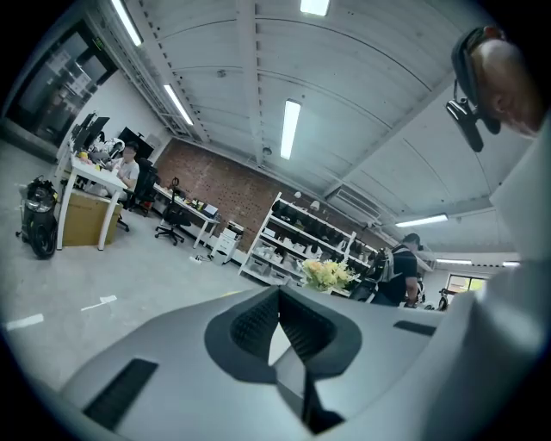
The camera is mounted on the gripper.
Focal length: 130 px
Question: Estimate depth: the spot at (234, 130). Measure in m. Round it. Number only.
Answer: 2.63

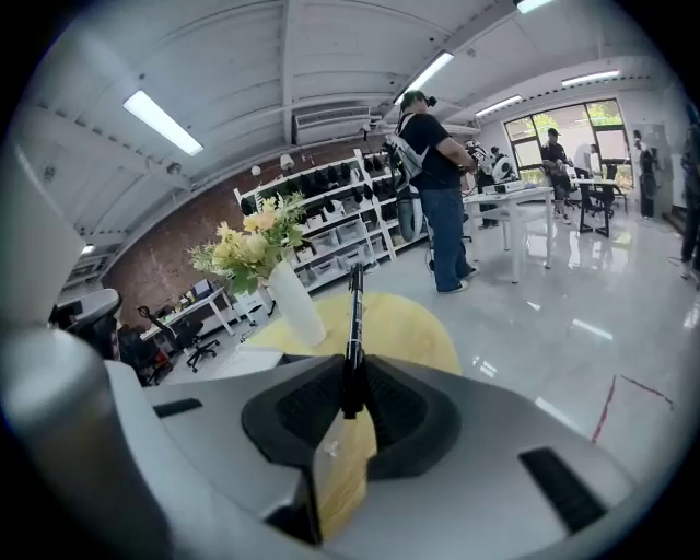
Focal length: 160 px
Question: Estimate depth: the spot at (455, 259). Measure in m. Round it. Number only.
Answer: 1.30

